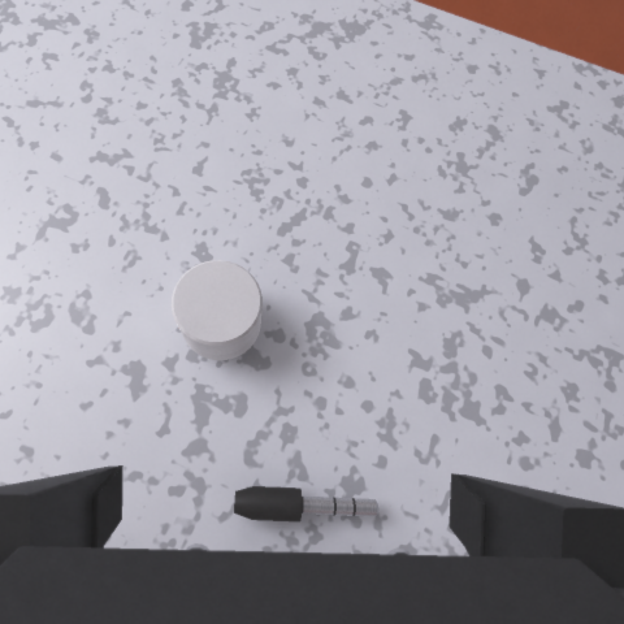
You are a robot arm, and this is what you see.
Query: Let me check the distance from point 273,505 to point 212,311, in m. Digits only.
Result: 0.08
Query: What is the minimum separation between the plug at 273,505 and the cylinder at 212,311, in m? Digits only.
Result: 0.05
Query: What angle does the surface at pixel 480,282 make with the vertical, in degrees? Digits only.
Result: 90
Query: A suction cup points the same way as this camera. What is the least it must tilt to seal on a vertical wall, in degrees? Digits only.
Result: 69
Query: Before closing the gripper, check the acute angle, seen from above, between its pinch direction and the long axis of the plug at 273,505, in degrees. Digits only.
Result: 1
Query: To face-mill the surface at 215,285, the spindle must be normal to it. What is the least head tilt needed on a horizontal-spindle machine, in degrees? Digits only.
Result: 90
